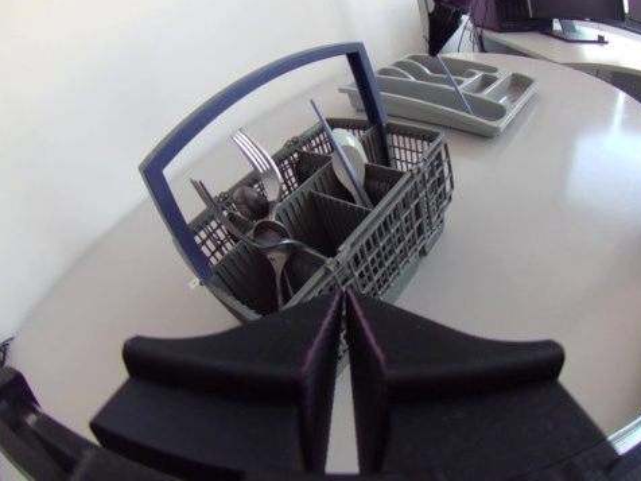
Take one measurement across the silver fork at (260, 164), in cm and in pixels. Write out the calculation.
Physical span ≈ 5.9 cm
Edge pixels: (245, 132), (278, 203)
Span in pixels = √((278 − 245)² + (203 − 132)²) = 78 px
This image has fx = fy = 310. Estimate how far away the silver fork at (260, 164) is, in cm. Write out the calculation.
Distance from the camera = focal length × physical span ÷ span in pixels = 310 × 5.9 ÷ 78 = 23.4 cm
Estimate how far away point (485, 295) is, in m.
0.256
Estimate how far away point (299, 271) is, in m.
0.211
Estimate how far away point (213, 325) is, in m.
0.305
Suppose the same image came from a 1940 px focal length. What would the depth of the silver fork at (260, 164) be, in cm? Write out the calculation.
Distance from the camera = focal length × physical span ÷ span in pixels = 1940 × 5.9 ÷ 78 = 146.7 cm
